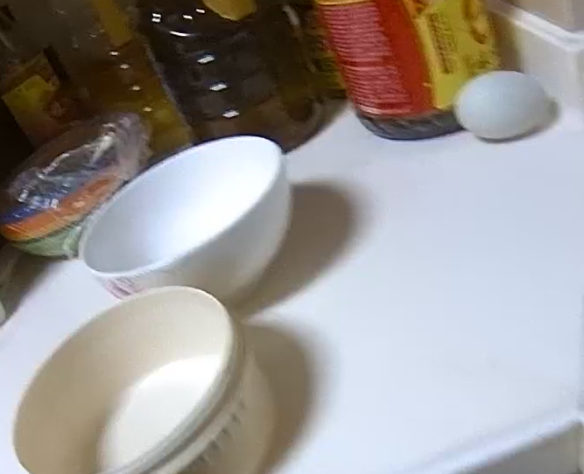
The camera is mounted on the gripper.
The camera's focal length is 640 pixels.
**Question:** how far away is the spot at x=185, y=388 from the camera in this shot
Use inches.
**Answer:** roughly 13 in

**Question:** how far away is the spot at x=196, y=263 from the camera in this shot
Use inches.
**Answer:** roughly 12 in

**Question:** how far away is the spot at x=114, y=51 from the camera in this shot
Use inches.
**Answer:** roughly 22 in

